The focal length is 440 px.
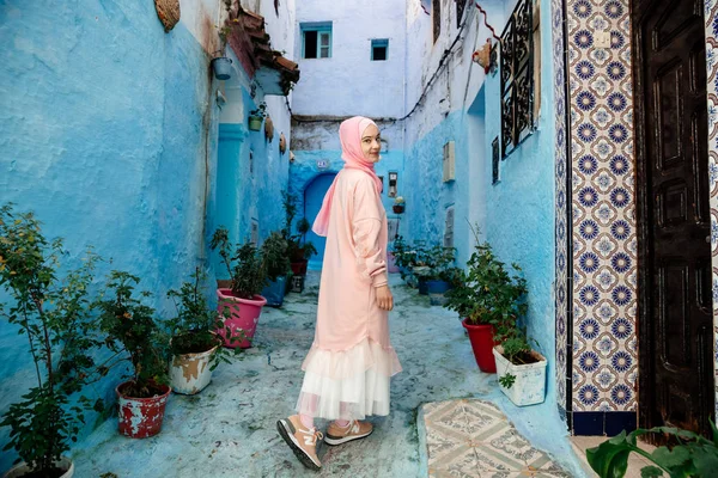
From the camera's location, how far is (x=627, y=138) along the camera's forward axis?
7.07 ft

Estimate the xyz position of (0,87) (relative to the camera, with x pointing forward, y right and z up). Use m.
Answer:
(1.81, -1.48, 0.63)

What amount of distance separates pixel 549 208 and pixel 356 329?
4.23 feet

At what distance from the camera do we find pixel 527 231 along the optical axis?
2967 mm

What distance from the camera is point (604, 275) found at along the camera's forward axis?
83.8 inches

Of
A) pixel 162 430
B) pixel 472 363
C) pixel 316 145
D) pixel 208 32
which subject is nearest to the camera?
pixel 162 430

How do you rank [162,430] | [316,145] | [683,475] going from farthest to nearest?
[316,145] > [162,430] > [683,475]

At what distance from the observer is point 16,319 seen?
6.12ft

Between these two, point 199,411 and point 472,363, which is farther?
point 472,363

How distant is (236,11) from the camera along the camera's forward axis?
15.4ft

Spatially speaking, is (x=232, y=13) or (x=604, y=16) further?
(x=232, y=13)

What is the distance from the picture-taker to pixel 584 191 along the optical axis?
2152 millimetres

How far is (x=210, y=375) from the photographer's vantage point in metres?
3.09

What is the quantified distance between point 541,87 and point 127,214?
2.64 metres

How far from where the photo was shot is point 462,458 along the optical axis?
2088 millimetres

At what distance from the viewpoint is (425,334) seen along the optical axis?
14.9 feet

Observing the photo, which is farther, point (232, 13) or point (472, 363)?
point (232, 13)

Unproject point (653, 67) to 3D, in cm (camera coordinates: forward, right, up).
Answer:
(202, 136, 79)

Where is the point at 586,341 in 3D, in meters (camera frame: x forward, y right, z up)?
(2.14, 1.12, -0.50)

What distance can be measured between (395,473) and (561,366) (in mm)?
997

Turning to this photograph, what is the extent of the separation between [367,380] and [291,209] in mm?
5708

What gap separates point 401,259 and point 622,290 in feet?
17.3

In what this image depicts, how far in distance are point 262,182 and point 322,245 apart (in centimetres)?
453
